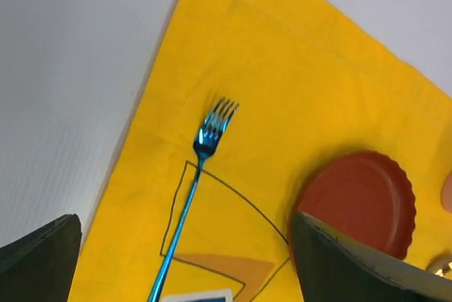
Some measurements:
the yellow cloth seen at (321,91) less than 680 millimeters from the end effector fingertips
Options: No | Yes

Yes

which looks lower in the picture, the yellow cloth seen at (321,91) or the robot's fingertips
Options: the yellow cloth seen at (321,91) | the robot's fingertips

the robot's fingertips

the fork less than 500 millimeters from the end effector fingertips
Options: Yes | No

Yes

